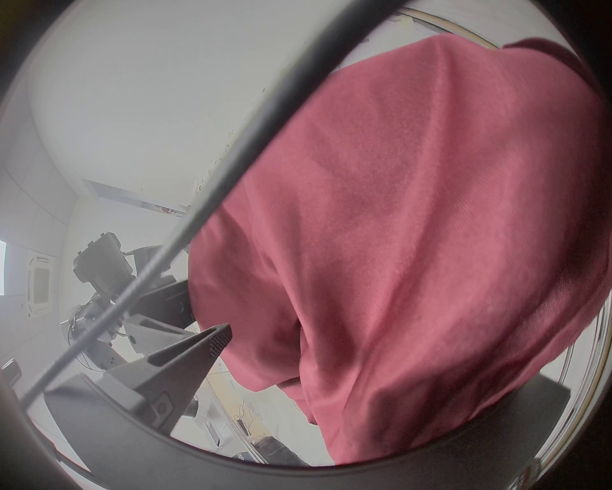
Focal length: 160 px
In this picture, how far from the camera is the spot at (174, 145), in centimeters? A rough figure will do. Tell me briefly.
I'd say 102 cm.
What depth would a depth sensor at the camera report for the spot at (185, 143), in centimeters? A rough figure will do. Tell me briefly.
Its depth is about 103 cm.
How far back from the lens is the spot at (184, 148), in centimeters? A rough figure will do. Tell me briefly.
About 109 cm.
How far away from the viewer does the spot at (213, 150) sit, in centimeters? A rough figure will do. Tell me briefly.
Around 116 cm.
Of the spot at (163, 214) and the spot at (176, 136), which has the smaller depth? Tell me briefly.
It's the spot at (176, 136).
What's the distance from my viewpoint to the spot at (194, 157), in centimeters? A rough figure will do. Tell me briefly.
121 cm from the camera.
How far is the spot at (185, 143) away from the spot at (194, 157), in centimeters? A rough figure will do. Tell me briefly.
roughly 18 cm
